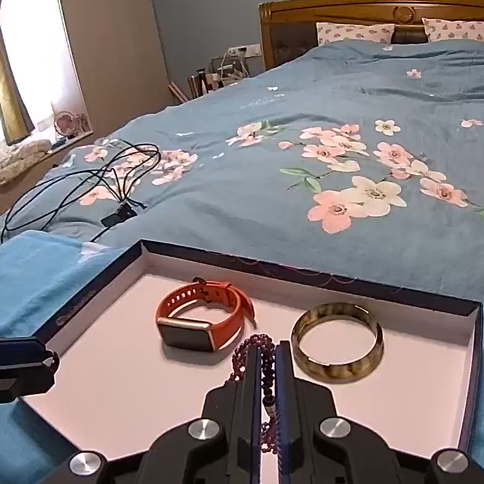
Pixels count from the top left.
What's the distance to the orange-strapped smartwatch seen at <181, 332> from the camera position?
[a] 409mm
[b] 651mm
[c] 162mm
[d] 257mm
[d]
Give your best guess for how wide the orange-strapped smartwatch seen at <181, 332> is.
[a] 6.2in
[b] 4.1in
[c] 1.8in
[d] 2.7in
[d]
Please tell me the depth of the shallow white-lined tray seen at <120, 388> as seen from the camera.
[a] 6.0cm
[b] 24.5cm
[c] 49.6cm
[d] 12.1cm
[b]
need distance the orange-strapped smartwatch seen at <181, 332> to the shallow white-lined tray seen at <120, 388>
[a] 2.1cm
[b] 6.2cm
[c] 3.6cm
[b]
